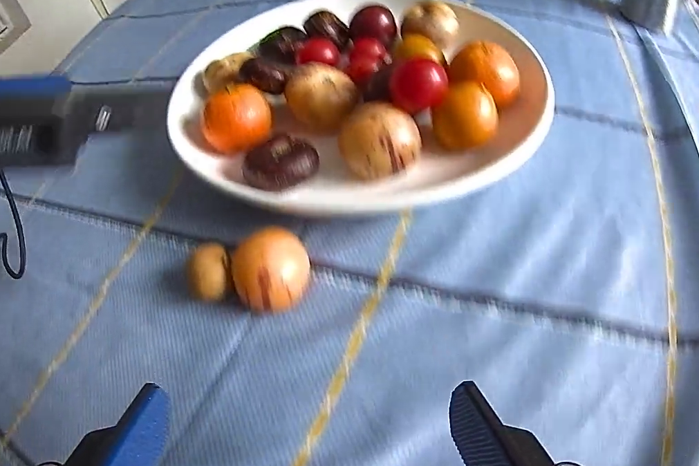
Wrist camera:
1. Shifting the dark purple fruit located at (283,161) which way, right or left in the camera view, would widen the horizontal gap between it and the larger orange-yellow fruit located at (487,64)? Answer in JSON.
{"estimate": "left"}
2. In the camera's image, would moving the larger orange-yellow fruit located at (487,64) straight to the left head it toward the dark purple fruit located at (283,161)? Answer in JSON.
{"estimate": "yes"}
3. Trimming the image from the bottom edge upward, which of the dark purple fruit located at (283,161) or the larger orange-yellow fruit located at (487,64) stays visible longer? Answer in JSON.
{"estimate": "the larger orange-yellow fruit"}
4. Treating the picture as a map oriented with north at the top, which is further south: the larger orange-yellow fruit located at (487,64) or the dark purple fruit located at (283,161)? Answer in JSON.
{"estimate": "the dark purple fruit"}
